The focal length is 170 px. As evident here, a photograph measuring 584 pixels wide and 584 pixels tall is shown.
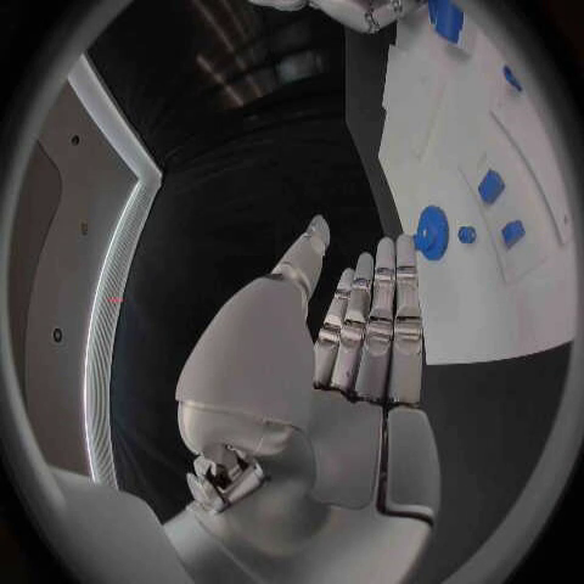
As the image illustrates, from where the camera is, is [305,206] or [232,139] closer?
[305,206]

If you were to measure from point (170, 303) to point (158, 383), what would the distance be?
0.421m

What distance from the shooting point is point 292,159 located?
0.957 metres

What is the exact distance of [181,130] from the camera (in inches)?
41.37

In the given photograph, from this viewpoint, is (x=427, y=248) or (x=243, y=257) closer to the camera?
(x=427, y=248)

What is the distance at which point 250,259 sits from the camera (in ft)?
2.767

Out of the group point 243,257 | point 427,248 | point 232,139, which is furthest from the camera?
point 232,139

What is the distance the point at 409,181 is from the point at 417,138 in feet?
0.226

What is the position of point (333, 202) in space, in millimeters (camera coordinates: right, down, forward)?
(213, -396, 836)

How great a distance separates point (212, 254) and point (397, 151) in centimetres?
95.3

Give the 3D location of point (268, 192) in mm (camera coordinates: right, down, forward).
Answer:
(-160, -487, 926)

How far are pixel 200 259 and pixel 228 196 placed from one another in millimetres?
386

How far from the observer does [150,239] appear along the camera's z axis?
1091mm

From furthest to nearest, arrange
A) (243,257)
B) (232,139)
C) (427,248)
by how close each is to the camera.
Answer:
(232,139) → (243,257) → (427,248)

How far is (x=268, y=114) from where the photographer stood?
3.408 ft

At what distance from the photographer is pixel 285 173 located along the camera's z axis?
3.084ft

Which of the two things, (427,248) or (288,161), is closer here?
(427,248)

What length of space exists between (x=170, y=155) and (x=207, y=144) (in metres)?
0.499

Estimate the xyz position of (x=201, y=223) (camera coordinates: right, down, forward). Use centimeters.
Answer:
(-63.2, -38.1, 98.2)

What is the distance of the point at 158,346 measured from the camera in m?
0.829

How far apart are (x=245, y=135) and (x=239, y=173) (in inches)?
15.89

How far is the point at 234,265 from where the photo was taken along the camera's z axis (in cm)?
85.2

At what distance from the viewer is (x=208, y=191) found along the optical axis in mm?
1043
